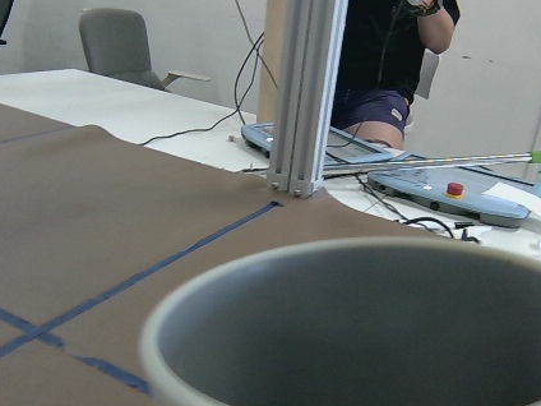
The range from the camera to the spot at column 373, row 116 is 1578 millimetres.
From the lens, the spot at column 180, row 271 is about 550 millimetres away.
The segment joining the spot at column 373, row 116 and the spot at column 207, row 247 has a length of 1072 millimetres.
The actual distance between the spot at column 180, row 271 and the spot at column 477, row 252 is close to 437 millimetres.
